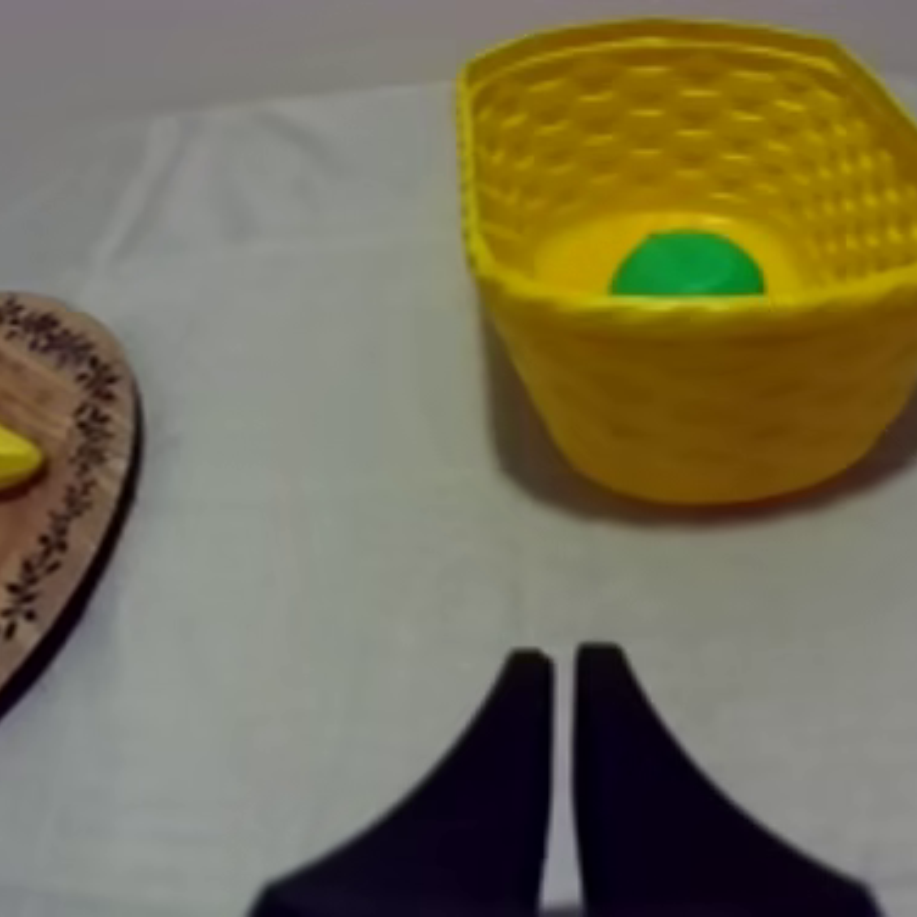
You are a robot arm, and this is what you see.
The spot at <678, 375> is 7cm above the table.
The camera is 26cm above the table.
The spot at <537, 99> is 8cm above the table.
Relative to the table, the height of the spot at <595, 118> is 6cm.
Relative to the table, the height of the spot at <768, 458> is 3cm.
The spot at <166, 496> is 0cm above the table.
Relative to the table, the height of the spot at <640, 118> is 6cm.
